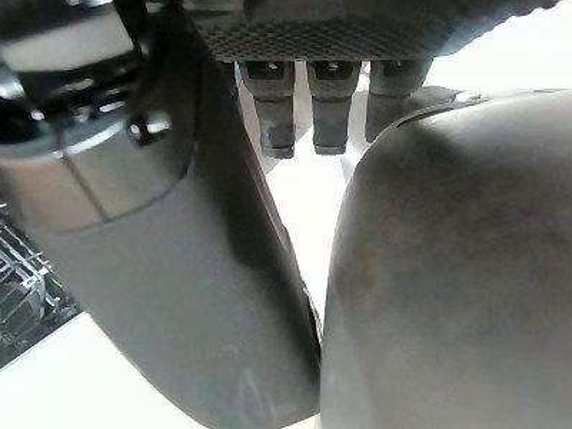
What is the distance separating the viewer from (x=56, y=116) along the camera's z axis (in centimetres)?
5.3

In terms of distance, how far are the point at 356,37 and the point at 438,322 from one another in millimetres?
48

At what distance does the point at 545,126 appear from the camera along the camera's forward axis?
0.258 feet

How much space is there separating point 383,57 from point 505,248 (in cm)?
4.2

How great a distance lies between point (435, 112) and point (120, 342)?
0.274ft

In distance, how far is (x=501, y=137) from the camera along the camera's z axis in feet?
0.27

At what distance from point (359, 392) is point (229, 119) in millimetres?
45

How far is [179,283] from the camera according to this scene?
0.225ft

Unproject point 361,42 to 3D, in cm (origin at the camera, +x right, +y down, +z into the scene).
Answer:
(1.3, -2.9, 7.6)

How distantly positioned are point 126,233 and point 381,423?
0.04 meters

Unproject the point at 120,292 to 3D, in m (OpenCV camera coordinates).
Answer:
(-0.026, 0.012, 0.068)

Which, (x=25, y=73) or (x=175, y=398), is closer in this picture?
(x=25, y=73)

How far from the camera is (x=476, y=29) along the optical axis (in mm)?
70

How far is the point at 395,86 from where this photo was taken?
135 mm

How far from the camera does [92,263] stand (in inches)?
2.53

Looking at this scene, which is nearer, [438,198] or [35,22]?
[35,22]

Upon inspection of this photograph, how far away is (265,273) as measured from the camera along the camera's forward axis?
0.07 meters

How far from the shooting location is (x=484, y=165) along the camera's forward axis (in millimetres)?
77

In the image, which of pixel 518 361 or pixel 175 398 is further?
pixel 175 398

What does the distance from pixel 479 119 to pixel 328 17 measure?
0.141ft

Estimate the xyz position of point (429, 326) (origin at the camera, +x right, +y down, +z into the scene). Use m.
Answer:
(0.020, 0.016, 0.060)
